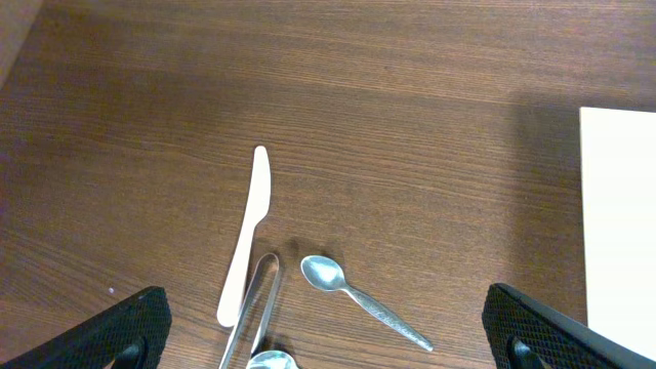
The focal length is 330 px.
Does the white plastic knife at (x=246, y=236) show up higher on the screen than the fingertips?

Yes.

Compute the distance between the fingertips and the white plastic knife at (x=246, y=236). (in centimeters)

24.9 centimetres.

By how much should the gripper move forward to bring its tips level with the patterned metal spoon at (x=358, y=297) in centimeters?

15.5 centimetres.

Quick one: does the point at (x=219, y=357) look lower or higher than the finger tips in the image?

Lower.

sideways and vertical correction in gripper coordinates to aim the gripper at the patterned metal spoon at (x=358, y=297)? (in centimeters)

Right: 2.6 centimetres, down: 15.2 centimetres.

